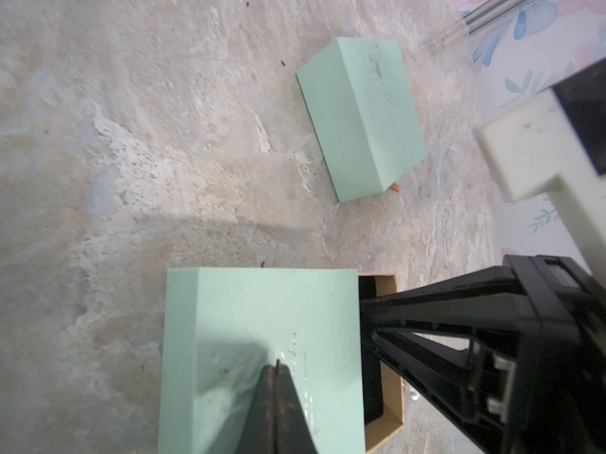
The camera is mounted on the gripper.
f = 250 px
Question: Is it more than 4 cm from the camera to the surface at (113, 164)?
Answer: Yes

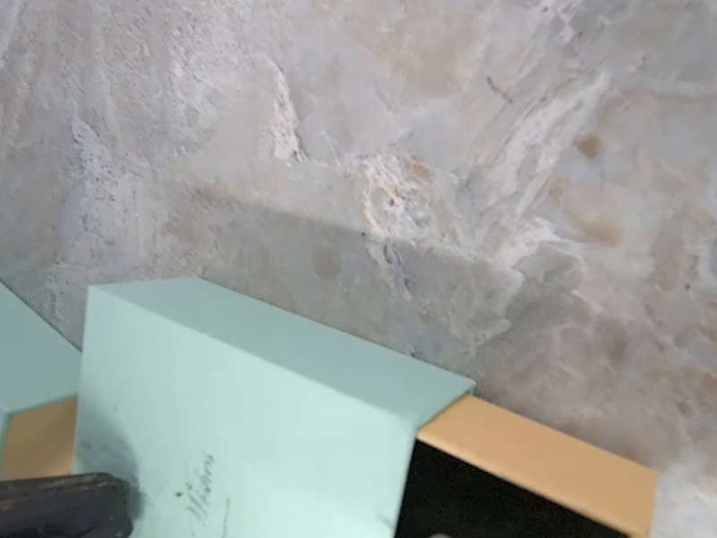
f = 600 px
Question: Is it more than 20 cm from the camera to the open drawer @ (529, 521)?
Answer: No

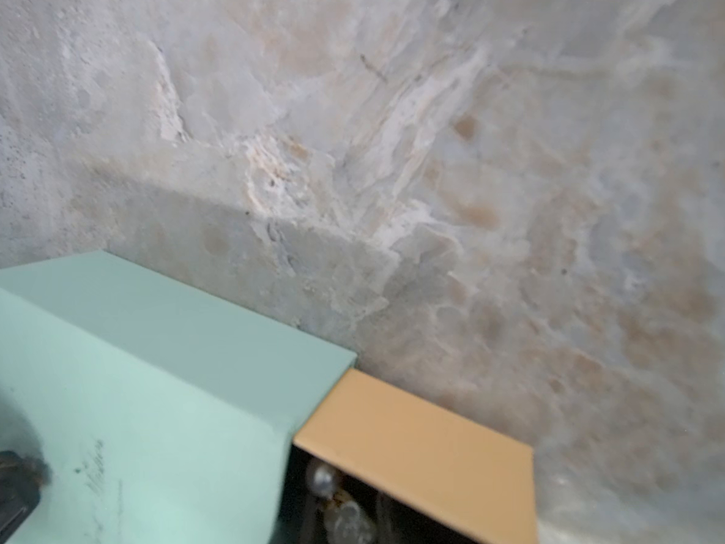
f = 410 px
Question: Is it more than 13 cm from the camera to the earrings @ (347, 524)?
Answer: No

